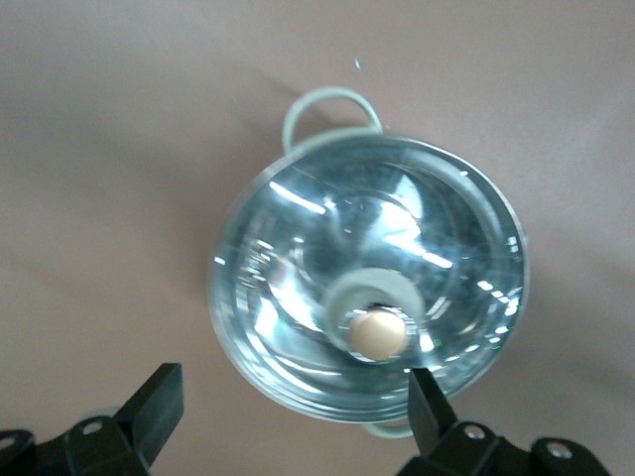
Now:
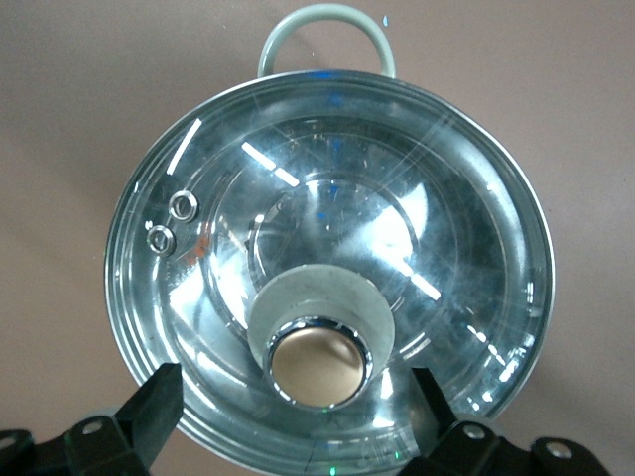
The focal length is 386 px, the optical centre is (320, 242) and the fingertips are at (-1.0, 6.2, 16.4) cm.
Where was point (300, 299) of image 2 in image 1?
[354, 295]
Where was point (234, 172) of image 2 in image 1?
[276, 211]
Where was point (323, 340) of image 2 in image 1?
[377, 320]
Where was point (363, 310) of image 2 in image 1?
[398, 292]
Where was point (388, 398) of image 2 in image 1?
[427, 350]
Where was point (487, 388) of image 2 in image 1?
[498, 324]
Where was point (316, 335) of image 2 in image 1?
[370, 315]
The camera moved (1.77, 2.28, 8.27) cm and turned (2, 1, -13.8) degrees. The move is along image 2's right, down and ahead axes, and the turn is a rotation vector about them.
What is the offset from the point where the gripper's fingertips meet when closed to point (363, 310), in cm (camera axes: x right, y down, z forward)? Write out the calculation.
Same point in image 1: (398, 292)
Lens distortion: small
Without the rotation = (398, 292) rotated by (-2, -1, 13.8) degrees = (376, 322)
Disparity in x = 376 - 363 = 13 px
Pixels from centre = 376 - 320 = 56 px
Depth = (focal length * move right - pixels from centre * move ahead) / disparity = (386 * 1.77 - 56 * 8.27) / 13 = (683.22 - 463.12) / 13 = 220.1 / 13 = 16.9 cm
Right of the camera = (x - centre x) * depth / focal length = (363 - 320) * 16.9 / 386 = 1.9 cm
Down from the camera = (y - centre y) * depth / focal length = (310 - 242) * 16.9 / 386 = 3.0 cm
Offset = (right, down, depth) - fingertips = (1.9, 3.0, 16.9) - (-1.0, 6.2, 16.4) = (2.9, -3.2, 0.5) cm
Between the fingers? no
